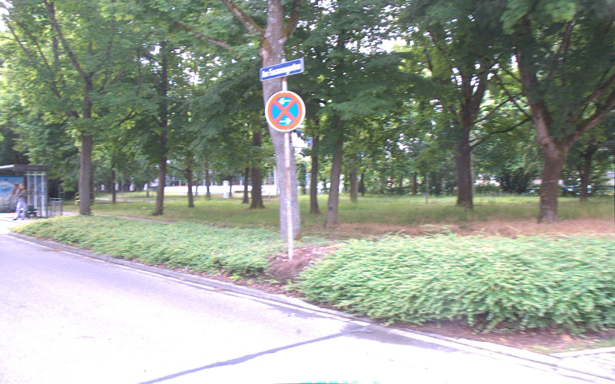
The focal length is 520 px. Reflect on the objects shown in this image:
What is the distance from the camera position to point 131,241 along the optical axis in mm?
11512

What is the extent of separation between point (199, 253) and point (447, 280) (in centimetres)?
523

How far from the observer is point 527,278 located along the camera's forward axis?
18.0 feet

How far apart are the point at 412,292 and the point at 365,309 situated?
65cm

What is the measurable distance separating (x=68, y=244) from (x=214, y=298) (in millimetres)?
8645

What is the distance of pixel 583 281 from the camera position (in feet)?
17.7

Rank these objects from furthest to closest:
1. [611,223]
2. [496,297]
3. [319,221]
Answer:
[319,221] > [611,223] > [496,297]

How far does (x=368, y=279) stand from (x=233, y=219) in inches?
657

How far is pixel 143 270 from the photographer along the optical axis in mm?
10506

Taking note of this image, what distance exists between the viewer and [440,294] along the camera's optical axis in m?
5.73

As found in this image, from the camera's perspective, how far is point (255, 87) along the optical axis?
52.6 feet

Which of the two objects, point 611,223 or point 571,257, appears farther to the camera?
point 611,223

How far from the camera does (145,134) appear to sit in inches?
1005

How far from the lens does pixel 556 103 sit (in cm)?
1281

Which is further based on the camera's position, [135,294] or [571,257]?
[135,294]

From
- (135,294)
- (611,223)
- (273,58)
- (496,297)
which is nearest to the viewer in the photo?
(496,297)

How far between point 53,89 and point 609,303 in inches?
641

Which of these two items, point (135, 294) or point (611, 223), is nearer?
point (135, 294)

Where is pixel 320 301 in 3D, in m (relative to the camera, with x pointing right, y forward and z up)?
(0.11, 7.21, -1.50)

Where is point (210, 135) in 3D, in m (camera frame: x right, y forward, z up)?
(-3.10, 15.72, 1.54)

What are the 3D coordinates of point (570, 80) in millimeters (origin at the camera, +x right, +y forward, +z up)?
(6754, 13559, 2722)

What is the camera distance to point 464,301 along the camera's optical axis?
18.3 ft

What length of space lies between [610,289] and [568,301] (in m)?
0.47
